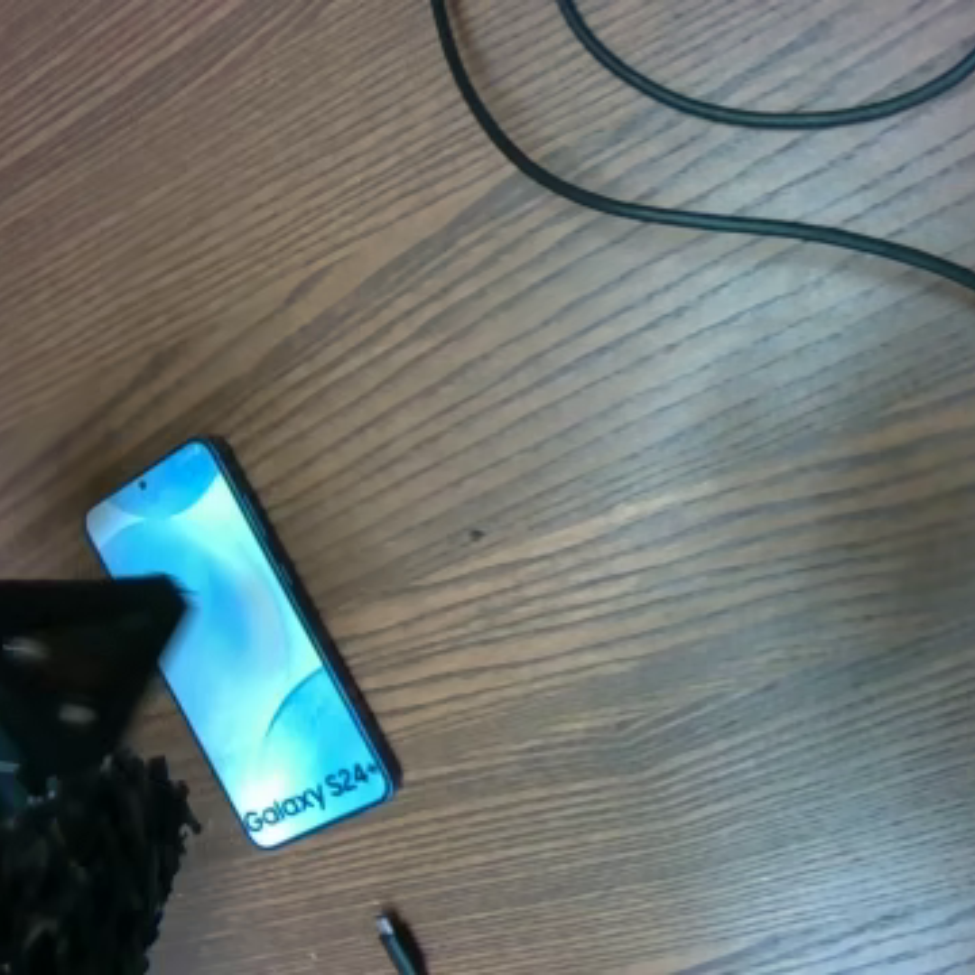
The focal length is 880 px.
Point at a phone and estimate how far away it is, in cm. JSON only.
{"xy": [255, 675], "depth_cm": 34.3}
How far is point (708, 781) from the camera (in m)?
0.31
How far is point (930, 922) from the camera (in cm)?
29.8
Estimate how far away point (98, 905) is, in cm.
8.1
